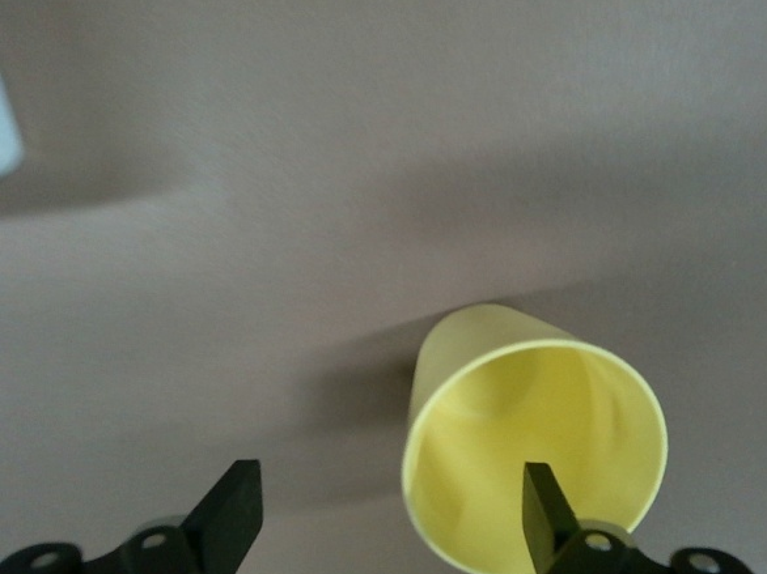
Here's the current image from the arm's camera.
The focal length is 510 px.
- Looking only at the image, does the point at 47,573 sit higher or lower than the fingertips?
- lower
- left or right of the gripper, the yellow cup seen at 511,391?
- right
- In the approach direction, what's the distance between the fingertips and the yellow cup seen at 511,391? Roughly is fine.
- 0.06 m
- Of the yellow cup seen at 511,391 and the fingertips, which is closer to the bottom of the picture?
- the fingertips
